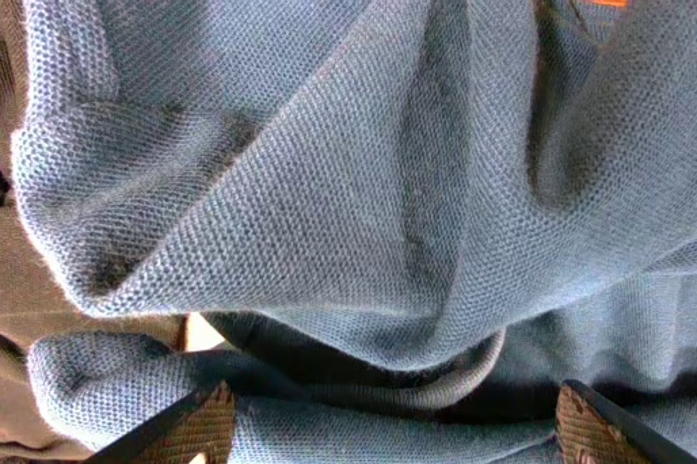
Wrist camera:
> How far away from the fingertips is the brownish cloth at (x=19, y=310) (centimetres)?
14.7 centimeters
